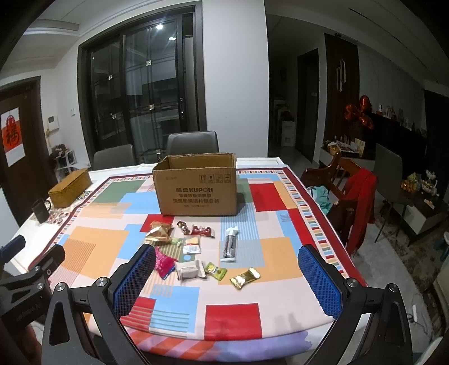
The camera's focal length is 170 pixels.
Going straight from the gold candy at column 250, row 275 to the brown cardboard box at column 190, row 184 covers 26.8 cm.
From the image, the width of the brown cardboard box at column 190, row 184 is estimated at 22.4 cm.
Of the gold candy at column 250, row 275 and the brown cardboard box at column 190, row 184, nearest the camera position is the gold candy.
